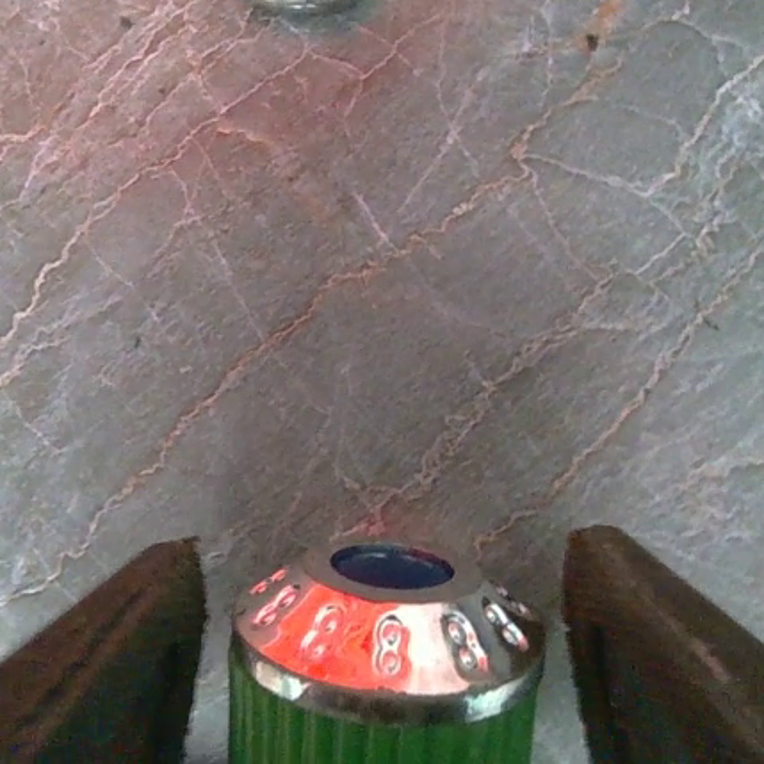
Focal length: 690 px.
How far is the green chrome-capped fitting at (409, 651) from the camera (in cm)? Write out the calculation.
Real span ≈ 3.6 cm
Edge pixels: (230, 651), (544, 651)
Span in pixels = 544 - 230 = 314 px
Depth = focal length * real span / span in pixels = 690 * 3.6 / 314 = 7.9 cm
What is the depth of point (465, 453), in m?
0.11
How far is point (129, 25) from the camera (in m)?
0.12
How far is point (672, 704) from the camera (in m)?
0.07
